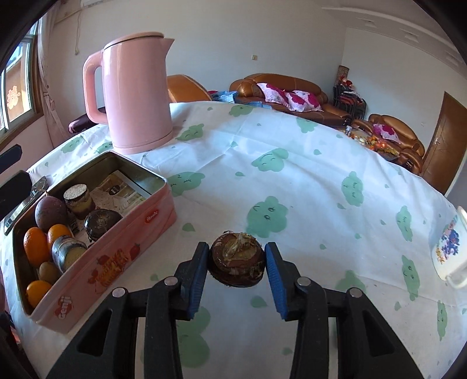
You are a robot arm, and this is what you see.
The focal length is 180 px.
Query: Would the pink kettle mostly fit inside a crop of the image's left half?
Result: yes
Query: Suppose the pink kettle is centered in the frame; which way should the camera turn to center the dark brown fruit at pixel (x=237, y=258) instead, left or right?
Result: right
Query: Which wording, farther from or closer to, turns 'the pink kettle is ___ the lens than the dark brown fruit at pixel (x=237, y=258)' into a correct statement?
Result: farther from
